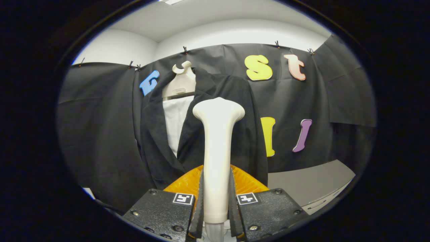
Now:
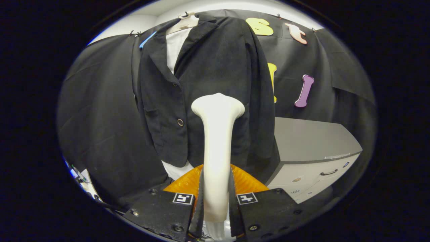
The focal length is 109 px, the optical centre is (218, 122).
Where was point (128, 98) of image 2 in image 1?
[129, 143]
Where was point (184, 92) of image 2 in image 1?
hidden
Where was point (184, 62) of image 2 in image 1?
[186, 149]
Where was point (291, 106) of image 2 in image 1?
[289, 153]
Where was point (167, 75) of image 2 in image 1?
[170, 158]
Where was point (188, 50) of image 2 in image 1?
[188, 137]
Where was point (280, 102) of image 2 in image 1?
[277, 153]
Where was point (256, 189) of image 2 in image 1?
on the gripper
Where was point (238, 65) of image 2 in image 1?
[239, 157]
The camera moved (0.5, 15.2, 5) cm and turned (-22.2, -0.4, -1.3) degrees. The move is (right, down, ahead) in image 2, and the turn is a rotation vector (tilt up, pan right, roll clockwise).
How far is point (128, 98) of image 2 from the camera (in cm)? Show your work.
In image 1: (129, 143)
Lens distortion: too large to triangulate
Estimated depth ~ 68.0 cm
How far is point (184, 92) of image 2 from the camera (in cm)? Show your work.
In image 1: hidden, so can't triangulate
Estimated depth ~ 27.1 cm
